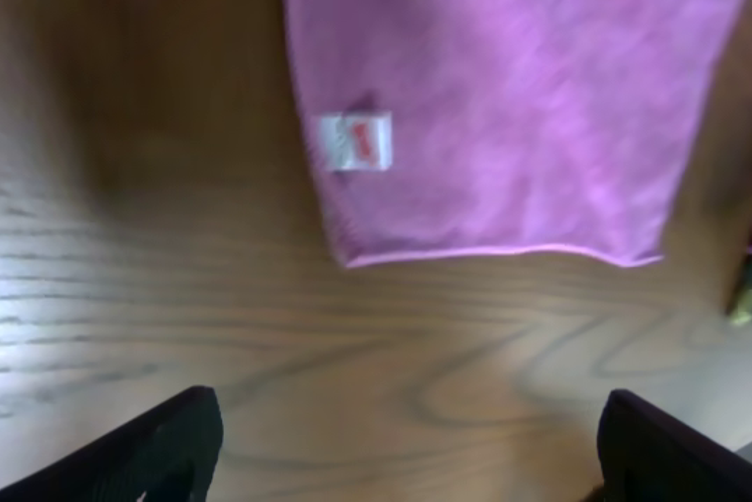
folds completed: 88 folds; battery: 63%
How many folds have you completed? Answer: 88 folds
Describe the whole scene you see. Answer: You are looking at a brown surface with a wood-grain pattern, and a purple-pink cloth with a white and red tag extends in from the top. Your two dark gripper fingers show at the bottom left and bottom right. Part of a greenish object is just visible at the right edge, and the image is somewhat blurry.
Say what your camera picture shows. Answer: A purple-pink cloth with a small white and red tag lies on a brown wood-grain surface, with two dark gripper fingers at the bottom corners.
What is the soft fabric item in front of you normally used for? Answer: Wiping or drying things
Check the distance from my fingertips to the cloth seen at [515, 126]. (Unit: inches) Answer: About 6.7 inches.
